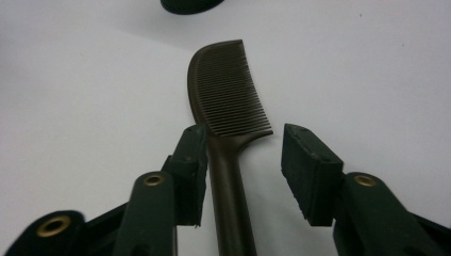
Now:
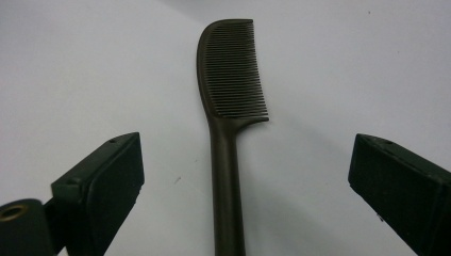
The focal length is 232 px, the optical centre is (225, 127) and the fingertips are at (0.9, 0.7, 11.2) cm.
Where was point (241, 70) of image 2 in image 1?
[236, 87]
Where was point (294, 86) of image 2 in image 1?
[295, 95]
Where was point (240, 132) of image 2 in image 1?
[242, 151]
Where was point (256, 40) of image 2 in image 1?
[248, 57]
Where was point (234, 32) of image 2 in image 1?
[224, 53]
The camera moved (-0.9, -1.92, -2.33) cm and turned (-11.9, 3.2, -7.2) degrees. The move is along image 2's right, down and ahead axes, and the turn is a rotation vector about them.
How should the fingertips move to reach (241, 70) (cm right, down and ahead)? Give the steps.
Match in image 1: (236, 87)
Lens distortion: small
Corrected for the turn = (236, 87) rotated by (11.9, -3.2, 7.2) degrees = (232, 36)
Shift in y = 36 - 70 = -34 px
Pixels from centre = 36 - 127 = -91 px
Depth = (focal length × move down - pixels from centre × move ahead) / shift = (232 × (-1.92) - (-91) × (-2.33)) / (-34) = (-445.44 - 212.03) / (-34) = -657.47 / (-34) = 19.3 cm
Right of the camera = (x - centre x) × depth / focal length = (241 - 225) × 19.3 / 232 = 1.3 cm
Down from the camera = (y - centre y) × depth / focal length = (70 - 127) × 19.3 / 232 = -4.7 cm
From the fingertips = (right, down, depth) - fingertips = (1.3, -4.7, 19.3) - (0.9, 0.7, 11.2) = (0.4, -5.4, 8.1) cm
If I closed now, would that point be between the fingertips? no
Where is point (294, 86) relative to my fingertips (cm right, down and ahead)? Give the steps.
Match in image 1: (295, 95)
Lens distortion: small
Corrected for the turn = (295, 95) rotated by (11.9, -3.2, 7.2) degrees = (291, 54)
Shift in y = 54 - 86 = -32 px
Pixels from centre = 54 - 127 = -73 px
Depth = (focal length × move down - pixels from centre × move ahead) / shift = (232 × (-1.92) - (-73) × (-2.33)) / (-32) = (-445.44 - 170.09) / (-32) = -615.53 / (-32) = 19.2 cm
Right of the camera = (x - centre x) × depth / focal length = (294 - 225) × 19.2 / 232 = 5.7 cm
Down from the camera = (y - centre y) × depth / focal length = (86 - 127) × 19.2 / 232 = -3.4 cm
From the fingertips = (right, down, depth) - fingertips = (5.7, -3.4, 19.2) - (0.9, 0.7, 11.2) = (4.8, -4.1, 8.0) cm
If I closed now, would that point be between the fingertips? no
